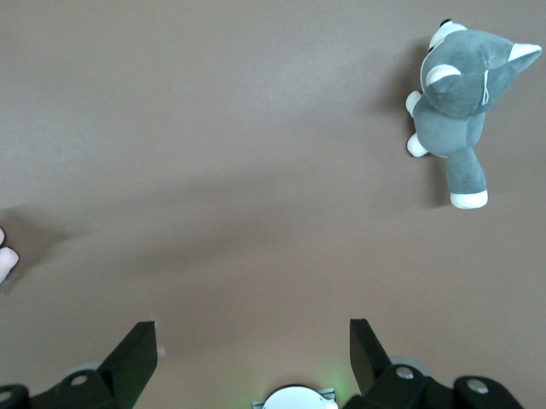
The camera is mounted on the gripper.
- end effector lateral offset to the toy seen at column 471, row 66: 26 centimetres to the right
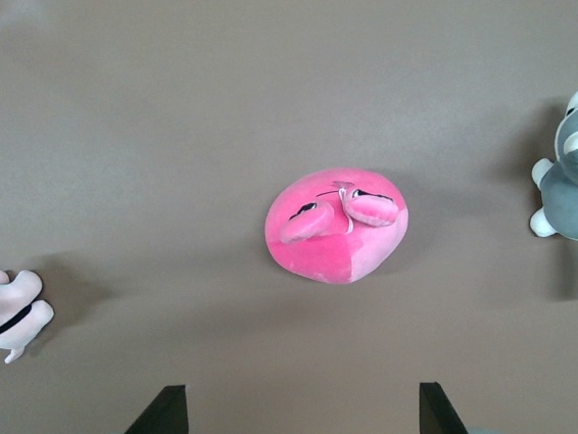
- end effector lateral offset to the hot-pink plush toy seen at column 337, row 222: 2 centimetres to the right
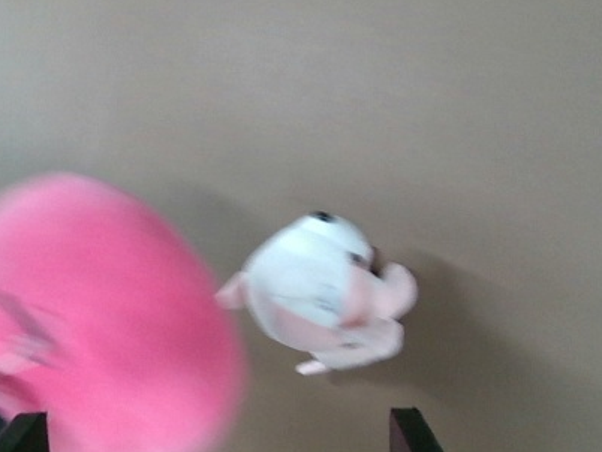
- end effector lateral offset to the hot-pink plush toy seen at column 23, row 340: 13 centimetres to the left
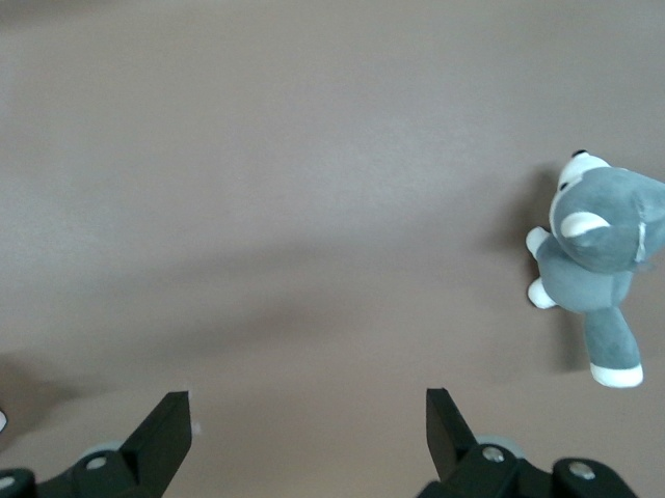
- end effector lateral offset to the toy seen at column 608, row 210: 29 centimetres to the right
